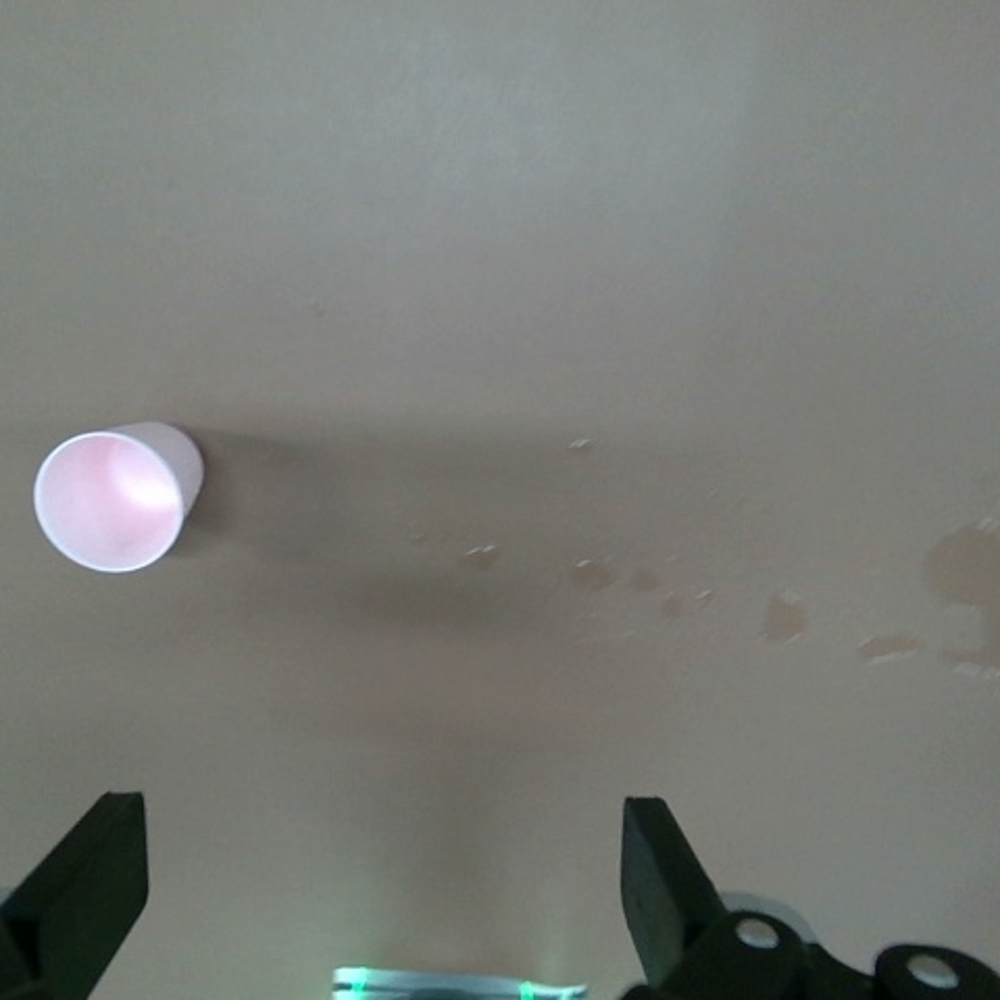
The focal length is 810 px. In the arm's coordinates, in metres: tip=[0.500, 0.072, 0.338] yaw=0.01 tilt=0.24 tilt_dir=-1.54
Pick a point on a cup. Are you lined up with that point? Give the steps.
Cup: pixel (115, 490)
Spot straight below the gripper: (417, 424)
Error right in the image ≈ -0.184 m
Error up in the image ≈ -0.033 m
Image right, in the arm's axes = (cos(yaw), sin(yaw)) = (cos(0.01), sin(0.01)) = (1.000, 0.010)
Image up, in the arm's axes = (-sin(yaw), cos(yaw)) = (-0.010, 1.000)
Move = error right × image right + error up × image up = -0.184 × (1.000, 0.010) + (-0.033) × (-0.010, 1.000) = (-0.184, -0.035) m
Goal = tip + move = (0.500, 0.072) + (-0.184, -0.035) = (0.316, 0.037) m
Distance to move = √((-0.184)² + (-0.035)²) = 0.187 m
Lined up (within 0.02 m)? 0.187 ≥ 0.02, so no
